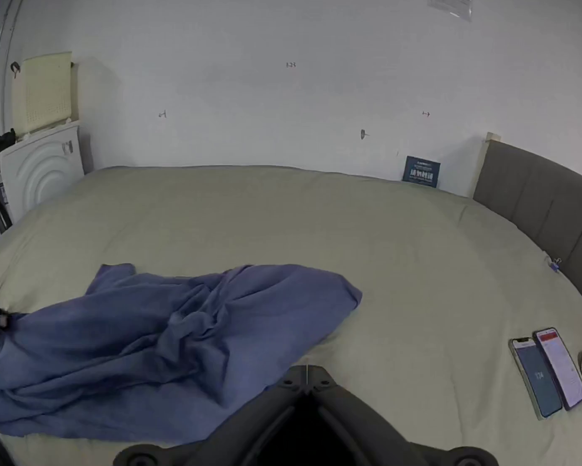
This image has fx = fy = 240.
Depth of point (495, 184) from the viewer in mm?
729 mm
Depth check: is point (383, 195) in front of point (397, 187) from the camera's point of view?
yep
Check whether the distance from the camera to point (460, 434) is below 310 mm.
yep
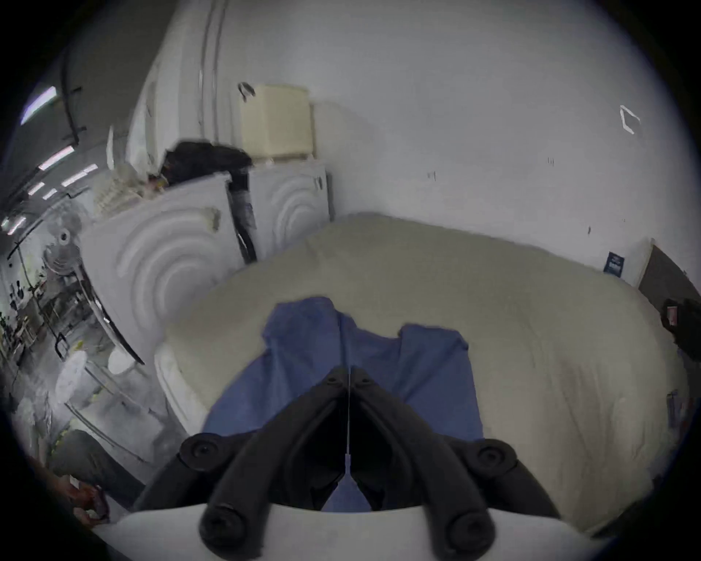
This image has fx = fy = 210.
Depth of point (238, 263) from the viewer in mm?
715 mm
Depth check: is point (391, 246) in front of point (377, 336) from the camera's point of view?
nope
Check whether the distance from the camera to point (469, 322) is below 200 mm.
nope
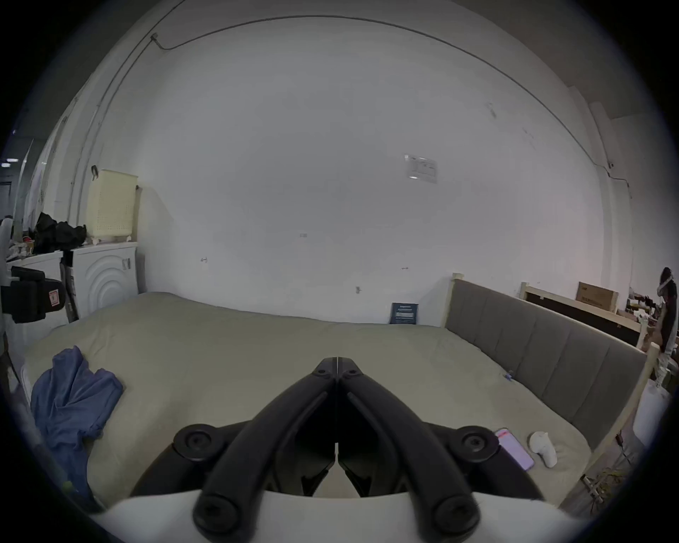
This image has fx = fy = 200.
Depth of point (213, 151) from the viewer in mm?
969 mm
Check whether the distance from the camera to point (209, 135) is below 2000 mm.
yep
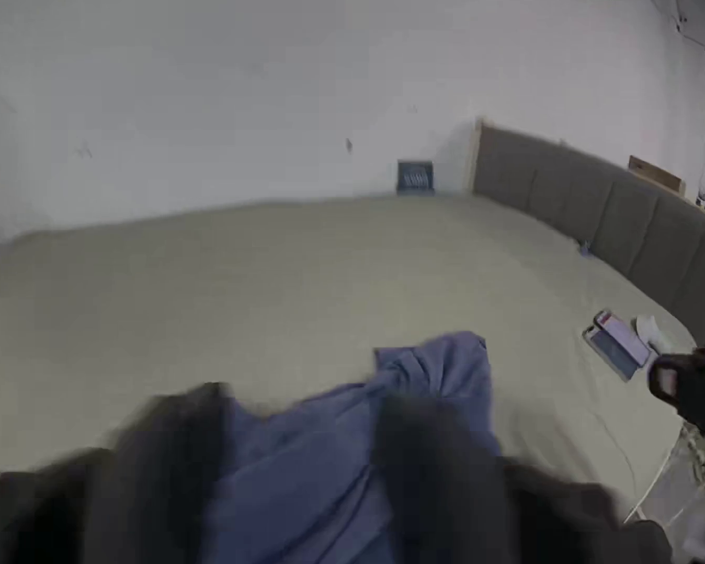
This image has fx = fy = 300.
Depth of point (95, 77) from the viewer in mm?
553 mm
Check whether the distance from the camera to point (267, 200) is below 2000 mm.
yep
